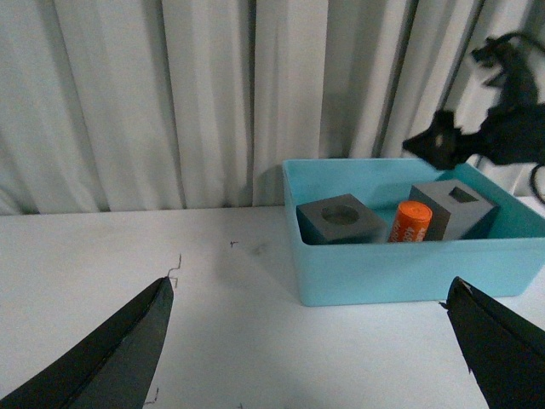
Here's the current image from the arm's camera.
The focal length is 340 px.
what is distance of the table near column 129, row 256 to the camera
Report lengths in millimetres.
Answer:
Estimated at 515 mm.
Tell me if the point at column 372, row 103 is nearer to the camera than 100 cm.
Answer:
yes
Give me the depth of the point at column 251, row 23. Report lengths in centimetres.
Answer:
Depth: 47.0 cm.
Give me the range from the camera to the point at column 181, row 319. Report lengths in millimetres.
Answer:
That's 415 mm.
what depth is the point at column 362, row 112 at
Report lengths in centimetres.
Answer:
Maybe 54.8 cm.
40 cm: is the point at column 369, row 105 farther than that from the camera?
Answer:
yes
